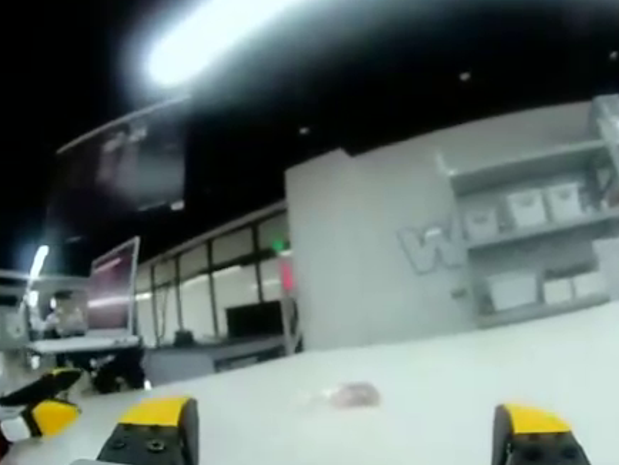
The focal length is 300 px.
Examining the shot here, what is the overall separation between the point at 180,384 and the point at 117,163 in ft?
2.12

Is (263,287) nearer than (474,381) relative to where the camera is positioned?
No

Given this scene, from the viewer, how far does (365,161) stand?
321.9cm

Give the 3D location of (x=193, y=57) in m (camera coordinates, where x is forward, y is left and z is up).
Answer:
(1.548, 0.735, 1.095)

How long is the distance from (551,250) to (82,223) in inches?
123.16

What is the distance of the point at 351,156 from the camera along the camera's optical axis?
3287 mm

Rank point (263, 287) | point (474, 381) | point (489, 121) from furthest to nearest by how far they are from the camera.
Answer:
point (263, 287), point (489, 121), point (474, 381)

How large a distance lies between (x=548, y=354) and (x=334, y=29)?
2365mm

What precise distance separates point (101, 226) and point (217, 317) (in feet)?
13.03

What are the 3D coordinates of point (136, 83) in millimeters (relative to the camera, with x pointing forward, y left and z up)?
(2166, 1582, 1383)

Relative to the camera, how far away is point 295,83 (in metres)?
2.49

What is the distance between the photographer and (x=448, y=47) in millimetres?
1977

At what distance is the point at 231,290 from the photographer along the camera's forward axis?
431.8cm

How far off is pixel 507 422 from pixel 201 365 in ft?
8.09

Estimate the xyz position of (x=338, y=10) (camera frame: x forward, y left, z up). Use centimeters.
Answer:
(175.9, -16.2, 163.0)

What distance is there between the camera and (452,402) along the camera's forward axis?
33.2 centimetres

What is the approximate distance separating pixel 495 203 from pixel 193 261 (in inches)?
175.08

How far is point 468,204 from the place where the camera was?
248.7cm

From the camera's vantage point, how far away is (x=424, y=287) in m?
2.68

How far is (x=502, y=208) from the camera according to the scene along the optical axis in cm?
208.2

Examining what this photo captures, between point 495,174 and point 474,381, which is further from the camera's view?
point 495,174

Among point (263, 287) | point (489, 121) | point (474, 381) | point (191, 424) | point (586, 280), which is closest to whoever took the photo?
point (191, 424)

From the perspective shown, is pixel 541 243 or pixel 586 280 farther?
pixel 541 243
